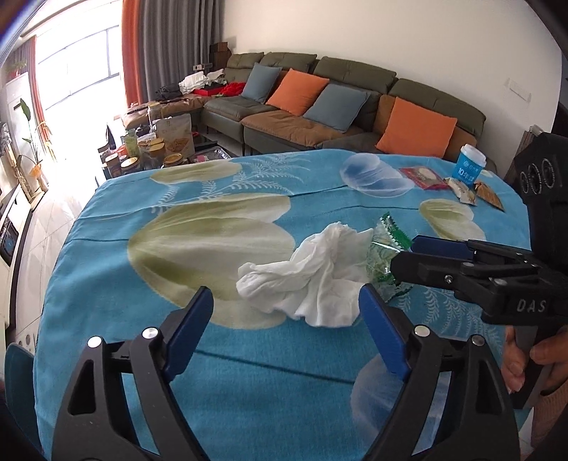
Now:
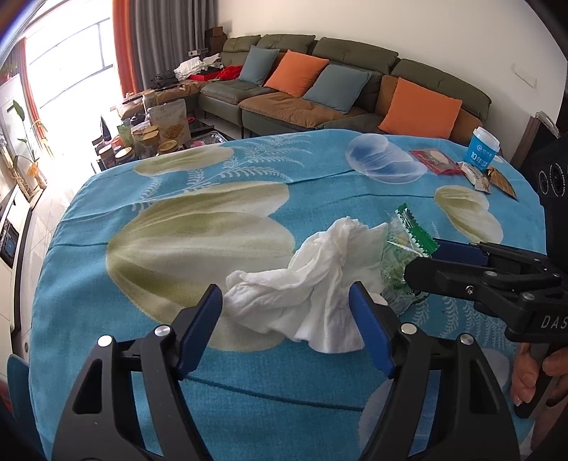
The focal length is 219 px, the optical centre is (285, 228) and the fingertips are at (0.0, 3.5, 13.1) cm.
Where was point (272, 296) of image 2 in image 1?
[277, 282]
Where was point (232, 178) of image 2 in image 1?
[241, 190]
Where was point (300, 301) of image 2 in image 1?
[299, 288]
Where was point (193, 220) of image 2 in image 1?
[208, 223]
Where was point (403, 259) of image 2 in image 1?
[385, 256]
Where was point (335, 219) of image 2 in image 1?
[328, 223]
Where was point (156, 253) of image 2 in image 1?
[177, 248]
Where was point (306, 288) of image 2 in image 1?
[305, 277]
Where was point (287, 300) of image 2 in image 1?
[289, 286]
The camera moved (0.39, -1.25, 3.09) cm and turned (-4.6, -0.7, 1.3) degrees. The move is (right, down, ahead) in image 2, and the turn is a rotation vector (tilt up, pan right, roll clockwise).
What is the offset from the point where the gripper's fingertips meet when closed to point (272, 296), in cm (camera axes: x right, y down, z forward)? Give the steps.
Match in image 1: (277, 282)
Lens distortion: small
With the camera's turn undone = (277, 282) rotated by (4.6, 0.7, -1.3) degrees = (281, 264)
Parallax in y = 264 − 296 = -32 px
Pixels from centre = 264 − 228 = 36 px
Depth = (focal length × move down − pixels from centre × move ahead) ÷ parallax = (219 × (-1.25) − 36 × 3.09) ÷ (-32) = (-273.75 − 111.24) ÷ (-32) = -384.99 ÷ (-32) = 12.0 cm
Right of the camera ≈ -0.7 cm
Down from the camera ≈ 3.9 cm
From the fingertips = (right, down, depth) − fingertips = (-0.7, 3.9, 12.0) − (0.0, 3.5, 13.1) = (-0.7, 0.4, -1.1) cm
Between the fingers? yes
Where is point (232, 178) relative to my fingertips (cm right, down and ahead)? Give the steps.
Match in image 1: (241, 190)
Lens distortion: too large to triangulate
Estimated depth ≈ 19.9 cm
Right of the camera ≈ -5.0 cm
Down from the camera ≈ -4.8 cm
From the fingertips = (right, down, depth) − fingertips = (-5.0, -4.8, 19.9) − (0.0, 3.5, 13.1) = (-5.0, -8.3, 6.8) cm
Between the fingers? no
